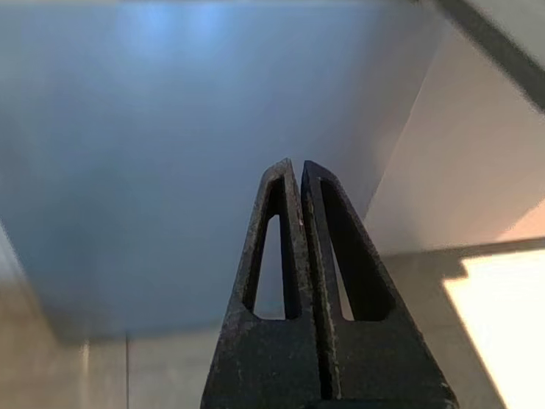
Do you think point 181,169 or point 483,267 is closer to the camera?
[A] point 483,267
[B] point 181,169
[B] point 181,169
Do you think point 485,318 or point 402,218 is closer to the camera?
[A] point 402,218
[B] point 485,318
[A] point 402,218
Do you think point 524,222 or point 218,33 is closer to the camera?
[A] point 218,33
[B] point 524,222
[A] point 218,33
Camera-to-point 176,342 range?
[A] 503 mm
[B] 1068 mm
[B] 1068 mm
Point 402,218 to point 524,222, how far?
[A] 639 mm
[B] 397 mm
[B] 397 mm
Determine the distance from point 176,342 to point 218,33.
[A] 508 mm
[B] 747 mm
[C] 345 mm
[B] 747 mm
